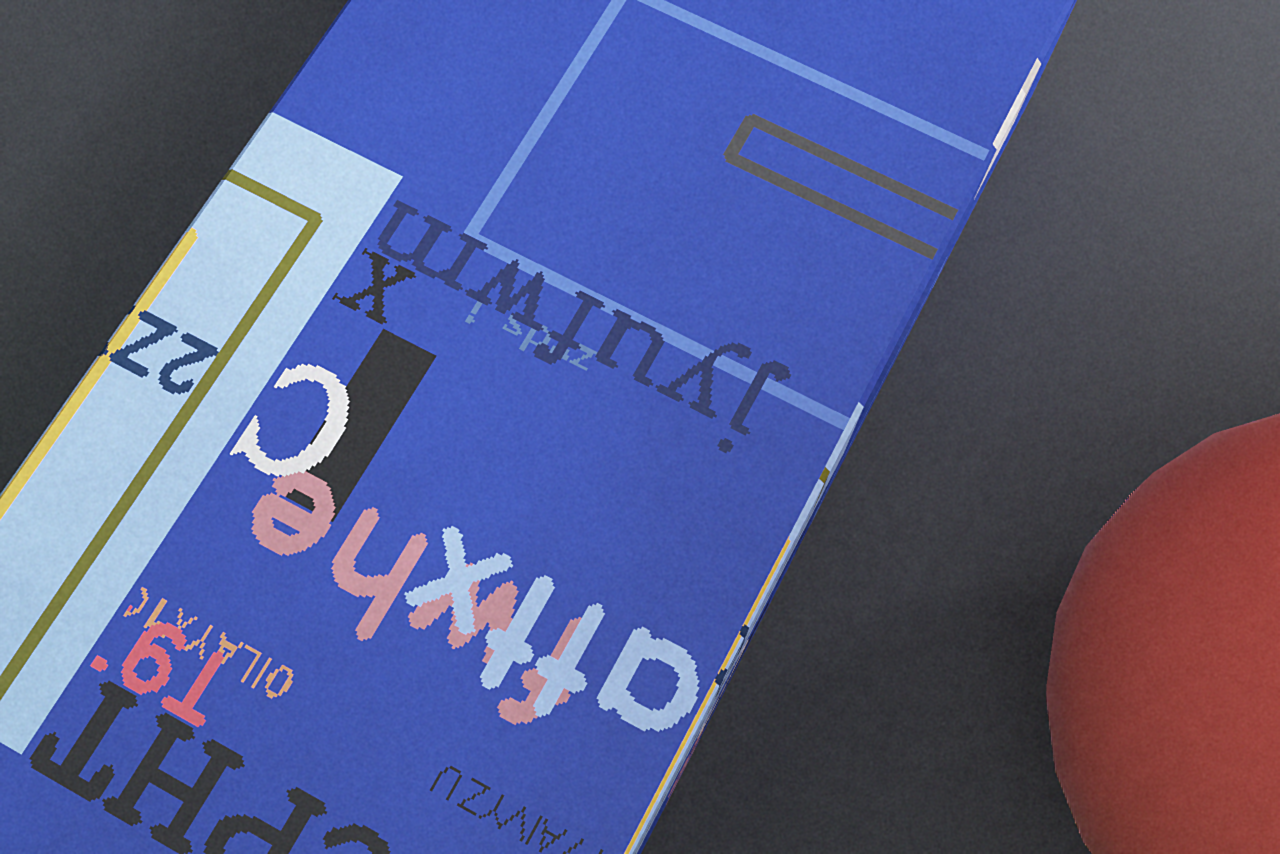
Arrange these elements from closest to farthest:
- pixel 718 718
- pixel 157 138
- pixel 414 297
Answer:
pixel 414 297 < pixel 718 718 < pixel 157 138

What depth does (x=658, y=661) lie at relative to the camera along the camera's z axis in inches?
7.07

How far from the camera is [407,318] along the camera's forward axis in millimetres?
193

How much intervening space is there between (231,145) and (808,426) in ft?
0.373

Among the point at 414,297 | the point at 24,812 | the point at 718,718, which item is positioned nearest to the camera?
the point at 24,812

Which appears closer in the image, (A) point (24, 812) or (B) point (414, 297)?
(A) point (24, 812)

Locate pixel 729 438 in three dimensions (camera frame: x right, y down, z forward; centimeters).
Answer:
(1.1, 0.1, 18.9)

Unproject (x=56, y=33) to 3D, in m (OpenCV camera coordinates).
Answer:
(-0.096, -0.065, 0.255)

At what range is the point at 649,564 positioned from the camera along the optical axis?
0.183 metres

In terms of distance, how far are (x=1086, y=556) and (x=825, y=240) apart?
0.169ft

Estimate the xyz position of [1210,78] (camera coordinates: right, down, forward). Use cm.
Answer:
(9.4, -5.7, 25.5)

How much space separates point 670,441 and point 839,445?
21 mm

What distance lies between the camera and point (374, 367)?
19.1 centimetres

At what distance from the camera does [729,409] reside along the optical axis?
190 mm

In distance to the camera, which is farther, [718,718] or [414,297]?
[718,718]

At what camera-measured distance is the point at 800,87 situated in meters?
0.205

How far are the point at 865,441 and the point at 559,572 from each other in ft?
0.223

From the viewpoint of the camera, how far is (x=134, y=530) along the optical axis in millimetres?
184

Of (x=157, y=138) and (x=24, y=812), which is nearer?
(x=24, y=812)

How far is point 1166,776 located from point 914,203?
77mm

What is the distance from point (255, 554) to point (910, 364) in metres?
0.105

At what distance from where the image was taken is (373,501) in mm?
186

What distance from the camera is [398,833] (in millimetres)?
173
